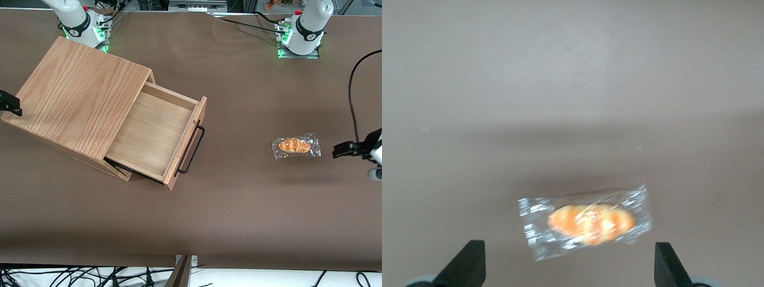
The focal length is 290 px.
Comparing how far pixel (457,279) and pixel (701,277) are from the camera, the nearer is pixel (457,279).
Comparing pixel (385,9) and pixel (590,259), the more distant object is pixel (590,259).
The distance separating the wrap near (589,223) and pixel (476,27) is roughly 342 millimetres.
The distance from the camera to the wrap near (589,223) is 464 millimetres.
The actual distance between pixel (701,277) and pixel (457,279) is close to 519 millimetres.
Seen from the camera, pixel (389,66) lies at a depth of 436 millimetres.
